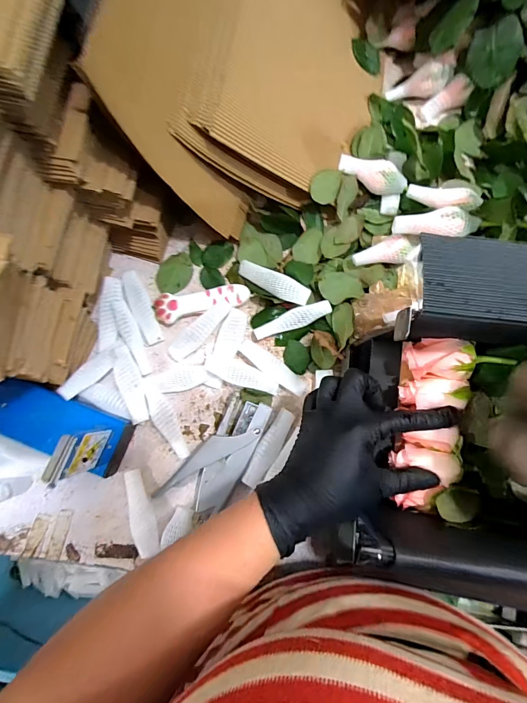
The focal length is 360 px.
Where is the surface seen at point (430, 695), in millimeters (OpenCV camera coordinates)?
(68, 141, 149)

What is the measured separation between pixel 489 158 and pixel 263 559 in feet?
1.716

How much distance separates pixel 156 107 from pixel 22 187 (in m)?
0.133

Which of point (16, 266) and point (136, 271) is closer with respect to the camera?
point (16, 266)

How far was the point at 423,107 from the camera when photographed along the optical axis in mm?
469

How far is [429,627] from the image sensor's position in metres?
0.272

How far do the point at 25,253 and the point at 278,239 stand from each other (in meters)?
0.269

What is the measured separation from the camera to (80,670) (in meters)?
0.208

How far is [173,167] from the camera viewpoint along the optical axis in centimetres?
34.9

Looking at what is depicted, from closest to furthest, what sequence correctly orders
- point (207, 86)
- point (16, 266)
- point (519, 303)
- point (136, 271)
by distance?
1. point (519, 303)
2. point (16, 266)
3. point (207, 86)
4. point (136, 271)

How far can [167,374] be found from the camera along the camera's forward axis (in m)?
0.425

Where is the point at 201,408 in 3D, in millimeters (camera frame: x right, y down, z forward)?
(-72, 65, 420)

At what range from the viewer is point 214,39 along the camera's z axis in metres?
0.346

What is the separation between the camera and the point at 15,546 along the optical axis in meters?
0.395

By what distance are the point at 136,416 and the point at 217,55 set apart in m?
0.371

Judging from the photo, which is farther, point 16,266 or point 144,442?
point 144,442

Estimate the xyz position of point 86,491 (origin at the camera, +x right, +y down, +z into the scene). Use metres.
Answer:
(-0.199, 0.158, 0.409)

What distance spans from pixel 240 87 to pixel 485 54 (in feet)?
0.949

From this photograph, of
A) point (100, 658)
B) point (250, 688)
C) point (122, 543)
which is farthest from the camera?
point (122, 543)

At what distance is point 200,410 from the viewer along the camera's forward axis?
41.9cm

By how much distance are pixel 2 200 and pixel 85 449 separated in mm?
214

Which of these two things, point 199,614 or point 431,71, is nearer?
point 199,614

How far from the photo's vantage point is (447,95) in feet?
1.499
